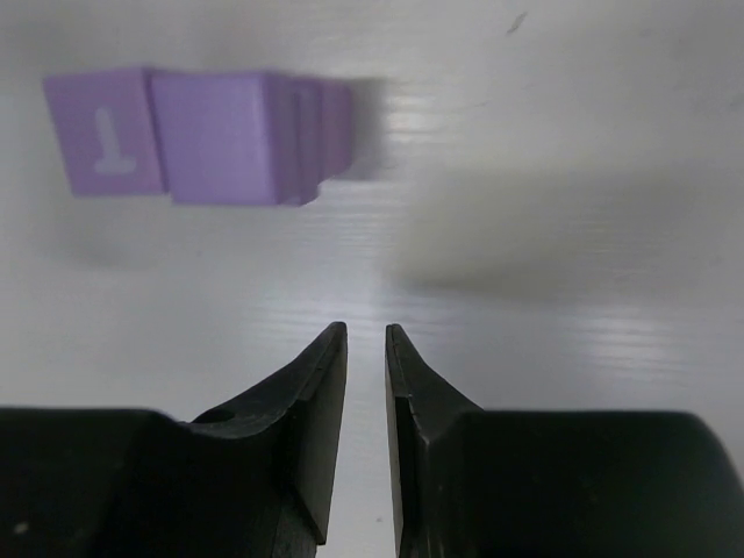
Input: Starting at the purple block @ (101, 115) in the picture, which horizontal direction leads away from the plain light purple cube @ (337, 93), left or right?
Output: left
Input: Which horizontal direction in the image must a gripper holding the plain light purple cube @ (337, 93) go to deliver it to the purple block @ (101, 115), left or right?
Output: left
